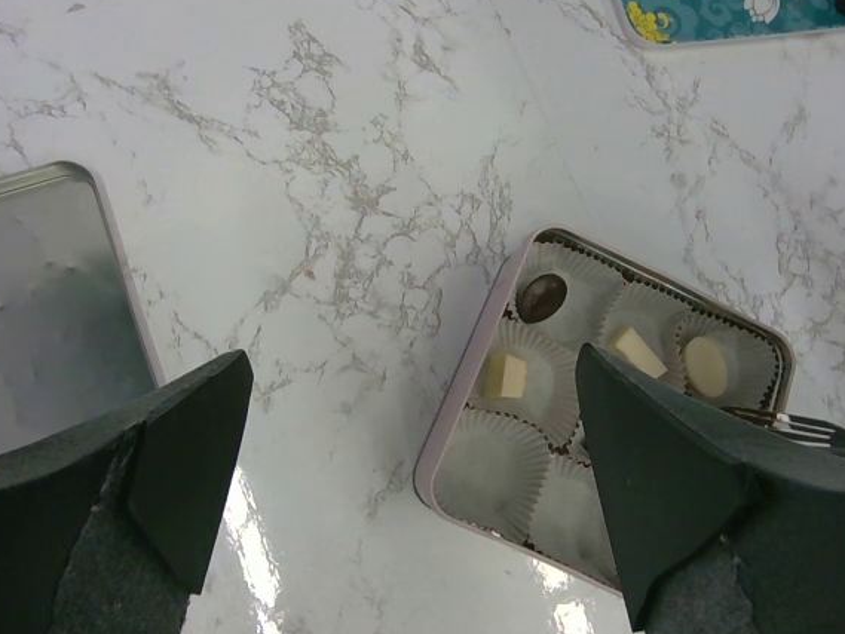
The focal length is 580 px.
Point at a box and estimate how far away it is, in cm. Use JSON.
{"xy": [470, 392], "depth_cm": 31.8}
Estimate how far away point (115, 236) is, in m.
0.36
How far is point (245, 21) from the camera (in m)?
0.42
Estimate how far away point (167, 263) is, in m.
0.37
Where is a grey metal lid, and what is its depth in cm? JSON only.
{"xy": [24, 319], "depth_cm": 34.5}
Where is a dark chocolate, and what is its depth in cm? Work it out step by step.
Location: (544, 294)
Opposite edges: (521, 319), (562, 278)
Size in the image = √((562 − 521)² + (319 − 278)²) = 58 px
Physical size ≈ 3.7 cm
Depth = focal length × physical size ÷ size in the image = 580 × 3.7 ÷ 58 = 37.0 cm
